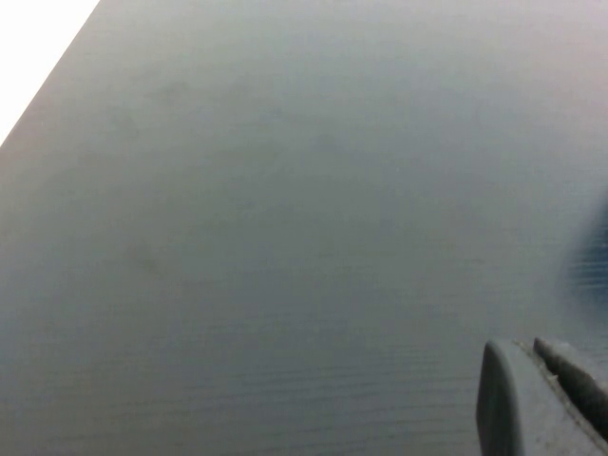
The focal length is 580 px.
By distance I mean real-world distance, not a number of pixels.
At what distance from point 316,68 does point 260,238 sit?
0.553 ft

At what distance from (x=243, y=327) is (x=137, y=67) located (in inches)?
9.32

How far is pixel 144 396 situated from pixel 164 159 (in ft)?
0.457

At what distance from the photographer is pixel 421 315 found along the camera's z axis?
0.668 ft

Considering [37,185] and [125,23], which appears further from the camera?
[125,23]

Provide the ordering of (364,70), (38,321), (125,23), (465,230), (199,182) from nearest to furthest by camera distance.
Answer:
(38,321) < (465,230) < (199,182) < (364,70) < (125,23)

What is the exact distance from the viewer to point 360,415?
174mm

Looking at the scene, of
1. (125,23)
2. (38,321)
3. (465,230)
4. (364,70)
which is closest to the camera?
(38,321)

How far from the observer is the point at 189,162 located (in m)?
0.285

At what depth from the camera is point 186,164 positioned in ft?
0.930

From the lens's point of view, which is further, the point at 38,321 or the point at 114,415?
the point at 38,321

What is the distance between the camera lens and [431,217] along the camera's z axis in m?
0.246

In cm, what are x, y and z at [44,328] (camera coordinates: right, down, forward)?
(-9.2, 3.3, 20.5)

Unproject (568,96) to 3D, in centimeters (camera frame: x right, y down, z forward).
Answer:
(14.8, -7.7, 32.8)

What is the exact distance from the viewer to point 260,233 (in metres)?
0.241

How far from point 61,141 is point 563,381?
0.915ft

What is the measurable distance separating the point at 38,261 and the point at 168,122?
116mm

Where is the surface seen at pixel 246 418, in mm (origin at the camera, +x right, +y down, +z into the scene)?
(-18, 56, 174)

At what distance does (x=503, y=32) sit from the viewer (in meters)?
0.404

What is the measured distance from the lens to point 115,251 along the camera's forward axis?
235 mm

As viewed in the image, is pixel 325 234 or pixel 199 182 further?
pixel 199 182

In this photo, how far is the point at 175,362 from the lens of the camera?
0.191 meters

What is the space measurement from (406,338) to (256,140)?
14.6cm
